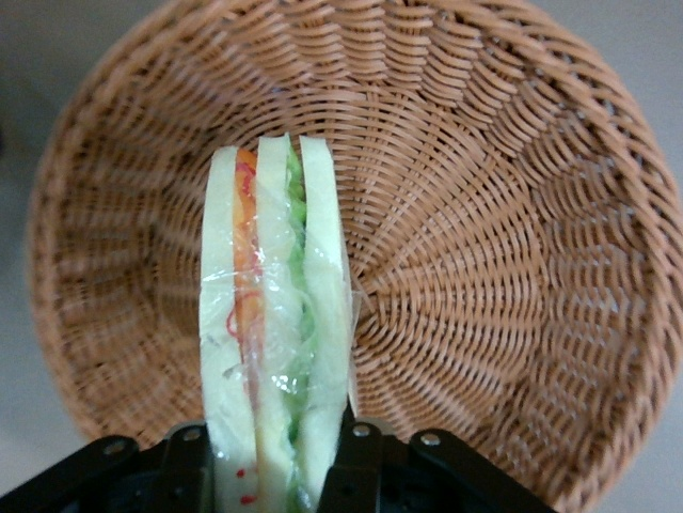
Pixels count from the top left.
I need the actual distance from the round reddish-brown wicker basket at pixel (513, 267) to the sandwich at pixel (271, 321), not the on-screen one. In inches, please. I'd say 5.5 inches.
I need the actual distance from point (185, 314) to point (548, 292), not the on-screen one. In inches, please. I'd say 7.8 inches.
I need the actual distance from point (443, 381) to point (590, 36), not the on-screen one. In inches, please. I'd say 7.3 inches.
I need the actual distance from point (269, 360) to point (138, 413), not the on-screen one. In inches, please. I'd say 6.1 inches.
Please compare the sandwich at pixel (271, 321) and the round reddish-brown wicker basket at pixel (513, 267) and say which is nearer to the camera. The sandwich.
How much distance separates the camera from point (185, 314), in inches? 9.3 inches or so.
